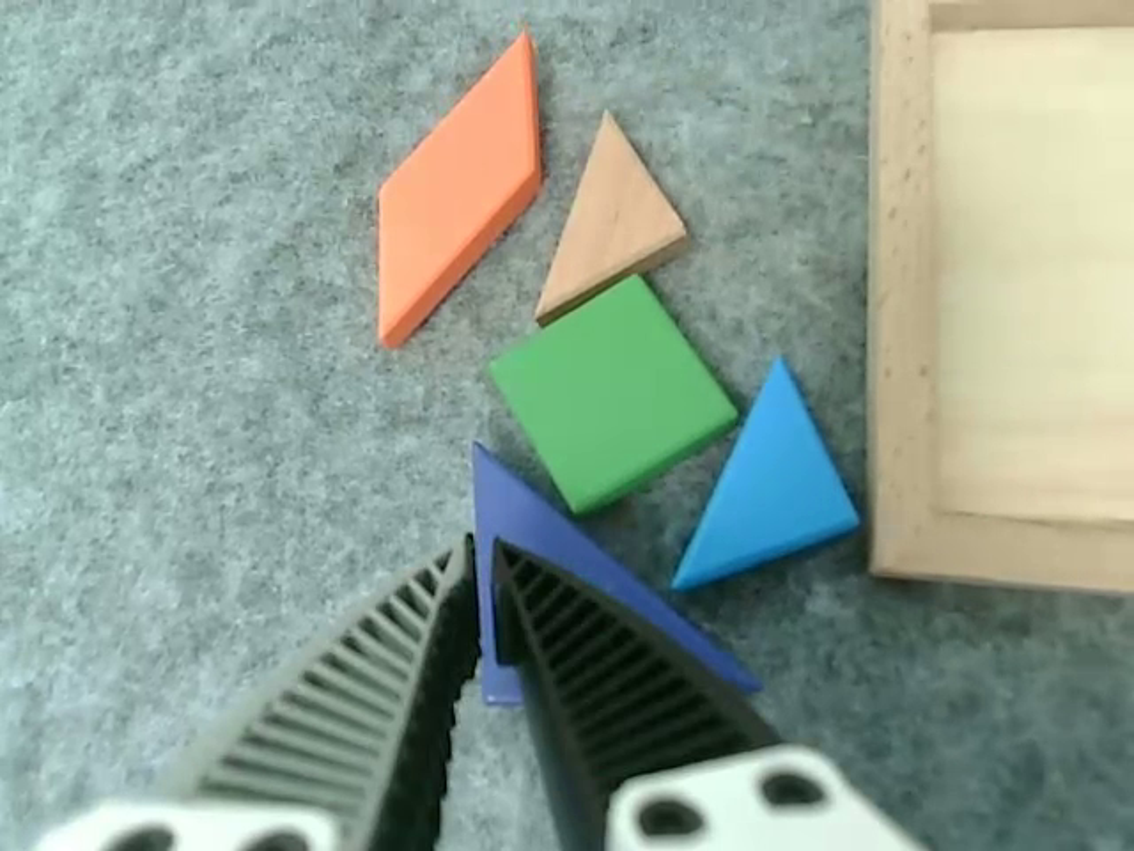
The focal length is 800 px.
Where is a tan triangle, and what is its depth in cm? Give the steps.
Pixel: (610, 222)
Edges: (568, 216), (677, 255)
Span in pixels = sqrt((677 - 568)^2 + (255 - 216)^2) = 116 px
Actual span: about 2.4 cm
Depth = focal length * actual span / span in pixels = 800 * 2.4 / 116 = 16.6 cm
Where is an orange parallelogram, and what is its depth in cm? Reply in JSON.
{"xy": [456, 185], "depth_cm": 17.2}
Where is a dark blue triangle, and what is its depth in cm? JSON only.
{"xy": [551, 534], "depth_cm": 13.7}
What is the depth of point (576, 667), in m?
0.095
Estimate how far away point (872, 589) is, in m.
0.143
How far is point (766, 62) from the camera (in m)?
0.171
